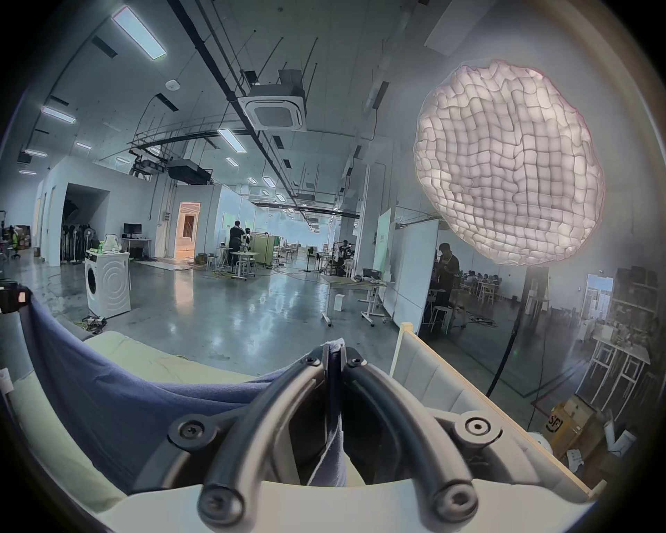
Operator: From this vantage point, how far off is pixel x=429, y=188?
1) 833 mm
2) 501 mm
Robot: 1
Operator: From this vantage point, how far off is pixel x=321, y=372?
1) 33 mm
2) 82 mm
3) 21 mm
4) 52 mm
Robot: 2
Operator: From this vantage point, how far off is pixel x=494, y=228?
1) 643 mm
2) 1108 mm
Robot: 1
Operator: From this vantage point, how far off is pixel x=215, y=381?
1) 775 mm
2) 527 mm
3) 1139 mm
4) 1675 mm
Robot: 1
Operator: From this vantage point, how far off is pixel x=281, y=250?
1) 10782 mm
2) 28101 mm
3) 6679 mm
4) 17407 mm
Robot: 3
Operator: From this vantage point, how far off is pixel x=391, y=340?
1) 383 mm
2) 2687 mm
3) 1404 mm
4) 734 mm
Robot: 2
